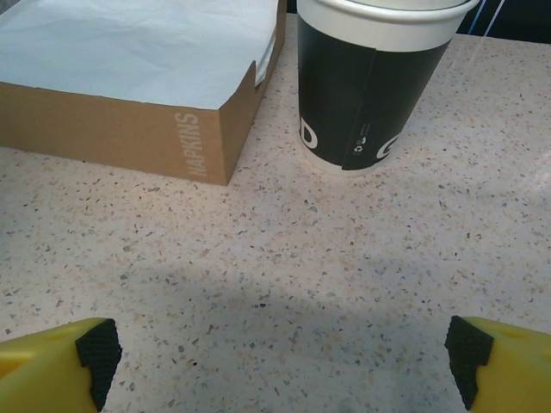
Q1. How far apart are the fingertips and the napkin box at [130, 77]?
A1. roughly 190 mm

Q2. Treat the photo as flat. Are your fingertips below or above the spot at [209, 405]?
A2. above

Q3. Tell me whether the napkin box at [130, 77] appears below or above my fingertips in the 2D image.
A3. above

